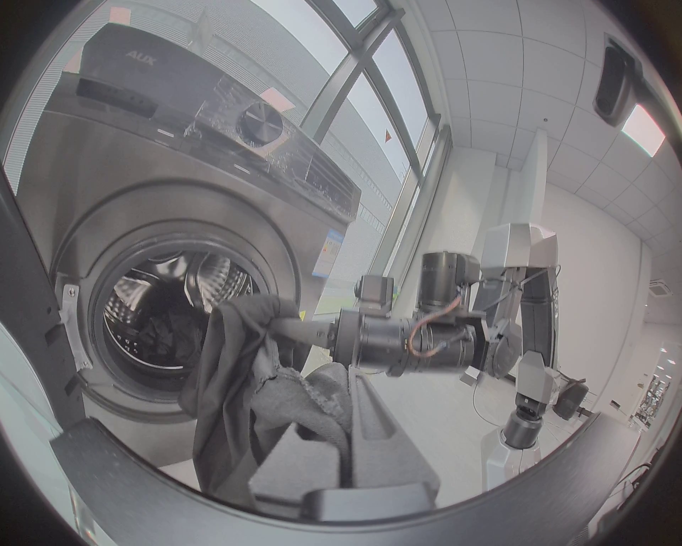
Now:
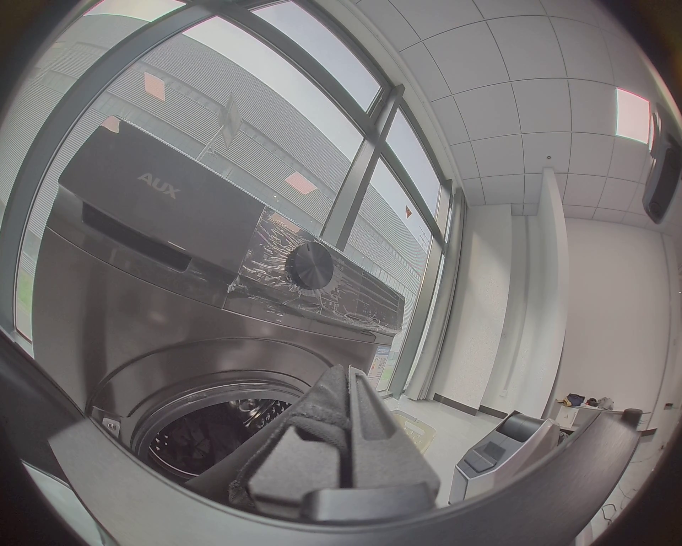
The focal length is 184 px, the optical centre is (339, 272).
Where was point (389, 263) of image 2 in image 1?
[361, 185]
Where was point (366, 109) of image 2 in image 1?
[355, 25]
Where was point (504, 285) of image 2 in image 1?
[474, 228]
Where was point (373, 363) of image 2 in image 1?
[325, 246]
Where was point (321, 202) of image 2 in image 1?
[293, 112]
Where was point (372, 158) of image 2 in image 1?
[354, 72]
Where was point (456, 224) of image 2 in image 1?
[437, 159]
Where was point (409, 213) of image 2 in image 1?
[388, 138]
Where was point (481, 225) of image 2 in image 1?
[462, 166]
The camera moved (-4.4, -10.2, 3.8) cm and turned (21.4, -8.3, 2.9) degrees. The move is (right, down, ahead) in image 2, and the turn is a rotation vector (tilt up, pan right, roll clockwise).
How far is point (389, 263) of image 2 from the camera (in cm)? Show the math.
In image 1: (361, 185)
Lens distortion: small
Corrected for the turn = (361, 185) rotated by (-21.4, 8.3, -2.9) degrees = (383, 257)
Disparity in x = 383 - 389 = -6 px, too small to triangulate
Depth by eye ≈ 154.4 cm
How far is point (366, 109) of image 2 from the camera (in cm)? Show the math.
In image 1: (355, 25)
Lens distortion: too large to triangulate
Depth by eye ≈ 120.5 cm
